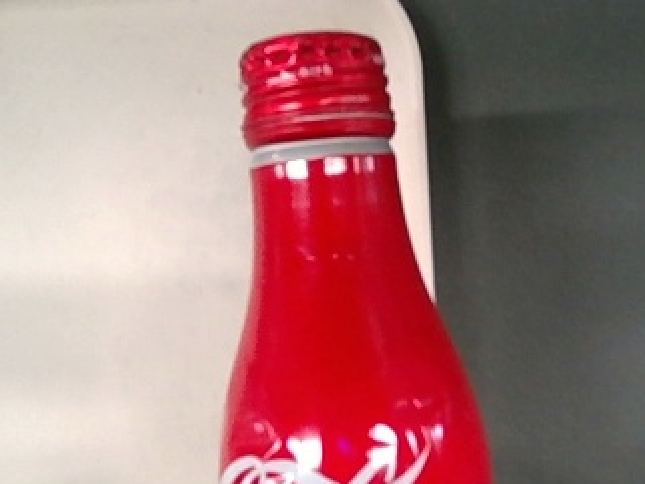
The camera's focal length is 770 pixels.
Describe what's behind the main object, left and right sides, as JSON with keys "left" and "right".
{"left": "pale off-white panel with a rounded corner", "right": "plain dark grey surface"}

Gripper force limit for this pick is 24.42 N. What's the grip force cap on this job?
24.42 N

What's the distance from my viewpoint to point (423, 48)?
8.5 inches.

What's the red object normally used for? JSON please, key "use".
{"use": "holding a drink"}

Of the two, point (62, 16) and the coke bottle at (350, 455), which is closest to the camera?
The coke bottle at (350, 455) is nearer the lens.

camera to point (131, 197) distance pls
Around 9.0 inches.

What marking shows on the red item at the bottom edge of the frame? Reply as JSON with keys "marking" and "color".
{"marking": "flowing script-style lettering, cut off by the frame", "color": "white"}

